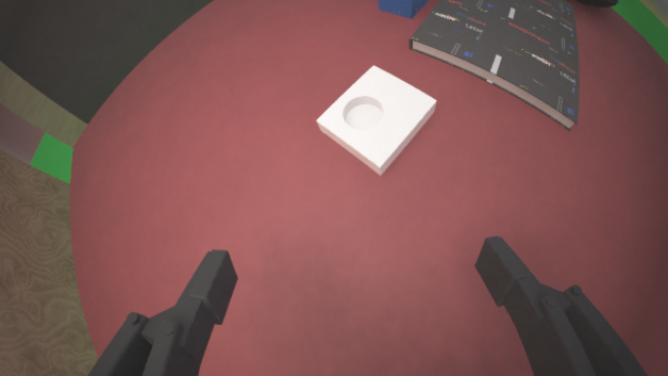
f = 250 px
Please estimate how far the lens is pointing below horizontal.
Around 68°
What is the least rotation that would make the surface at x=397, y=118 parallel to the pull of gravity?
Around 90°
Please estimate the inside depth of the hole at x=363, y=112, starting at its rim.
Around 10 millimeters
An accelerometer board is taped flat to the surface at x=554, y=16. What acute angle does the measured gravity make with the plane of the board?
Around 90°
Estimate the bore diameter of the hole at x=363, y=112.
Around 27 millimeters
